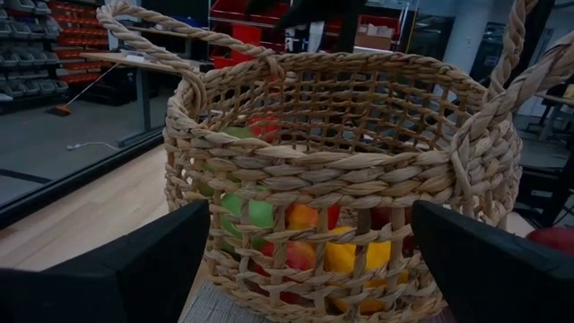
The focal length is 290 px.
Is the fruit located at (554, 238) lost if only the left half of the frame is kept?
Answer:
yes
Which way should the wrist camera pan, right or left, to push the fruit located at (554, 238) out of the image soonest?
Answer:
left
